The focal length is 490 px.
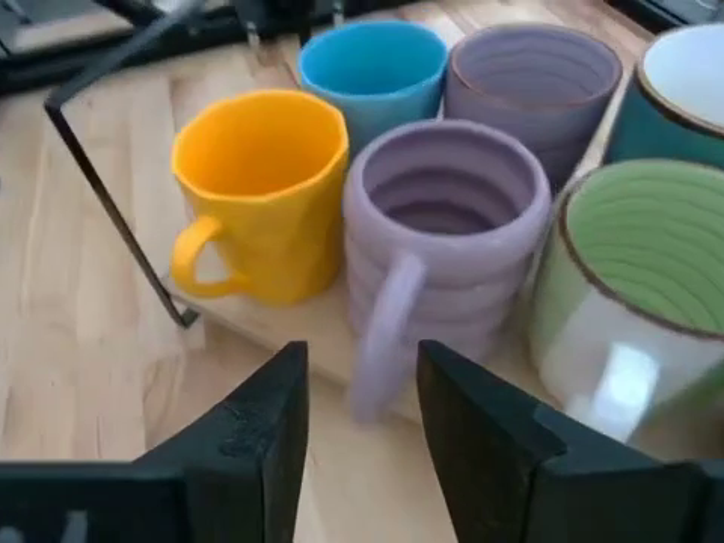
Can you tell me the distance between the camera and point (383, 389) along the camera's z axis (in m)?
0.189

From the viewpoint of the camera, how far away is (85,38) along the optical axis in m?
0.610

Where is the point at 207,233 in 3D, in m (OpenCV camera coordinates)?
(-0.075, -0.018, 0.230)

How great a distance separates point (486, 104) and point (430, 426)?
0.650 ft

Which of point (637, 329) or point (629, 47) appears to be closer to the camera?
point (637, 329)

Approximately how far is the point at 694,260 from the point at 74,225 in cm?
44.4

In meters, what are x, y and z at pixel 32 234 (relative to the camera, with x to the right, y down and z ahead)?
(-0.292, -0.033, 0.410)

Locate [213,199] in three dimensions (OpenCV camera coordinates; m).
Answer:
(-0.069, -0.033, 0.222)

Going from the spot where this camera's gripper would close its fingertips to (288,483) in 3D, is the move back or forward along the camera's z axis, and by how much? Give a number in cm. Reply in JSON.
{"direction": "back", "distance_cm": 3.2}

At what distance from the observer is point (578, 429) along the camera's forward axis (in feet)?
0.224

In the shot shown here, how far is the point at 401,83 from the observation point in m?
0.322

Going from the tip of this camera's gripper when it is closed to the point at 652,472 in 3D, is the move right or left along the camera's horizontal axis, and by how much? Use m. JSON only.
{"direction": "right", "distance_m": 0.023}

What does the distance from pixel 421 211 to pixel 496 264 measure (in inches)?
2.94

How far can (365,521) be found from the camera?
26.4 cm

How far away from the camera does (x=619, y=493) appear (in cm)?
4.7

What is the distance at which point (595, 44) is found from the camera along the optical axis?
0.907 feet

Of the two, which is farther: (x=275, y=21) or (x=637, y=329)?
(x=275, y=21)

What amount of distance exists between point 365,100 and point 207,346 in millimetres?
194

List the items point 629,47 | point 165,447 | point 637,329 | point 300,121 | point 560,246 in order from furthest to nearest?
1. point 629,47
2. point 300,121
3. point 560,246
4. point 637,329
5. point 165,447

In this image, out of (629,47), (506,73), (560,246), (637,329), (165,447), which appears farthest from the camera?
(629,47)

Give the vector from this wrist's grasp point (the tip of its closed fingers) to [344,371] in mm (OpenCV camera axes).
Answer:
(-12, 37, 166)

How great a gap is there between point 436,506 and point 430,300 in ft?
0.445

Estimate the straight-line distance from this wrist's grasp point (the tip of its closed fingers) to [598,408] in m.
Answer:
0.104

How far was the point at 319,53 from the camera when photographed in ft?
1.004

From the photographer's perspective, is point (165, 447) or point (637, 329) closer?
point (165, 447)

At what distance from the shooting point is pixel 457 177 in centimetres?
24.2

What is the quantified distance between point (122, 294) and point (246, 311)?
13.1 cm
